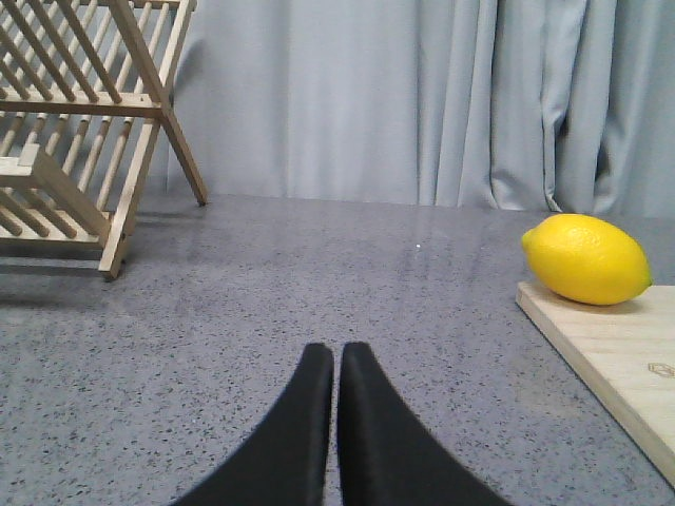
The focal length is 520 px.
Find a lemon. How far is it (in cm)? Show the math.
Position in the image: (580, 255)
Endpoints: (586, 215), (586, 303)
Apparent size = 303 - 215 = 88 px
True size ≈ 6.5 cm
Depth = focal length × true size / apparent size = 520 × 6.5 / 88 = 38.4 cm
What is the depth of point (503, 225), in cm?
68.3
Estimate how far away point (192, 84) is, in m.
0.731
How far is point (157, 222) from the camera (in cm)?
62.6
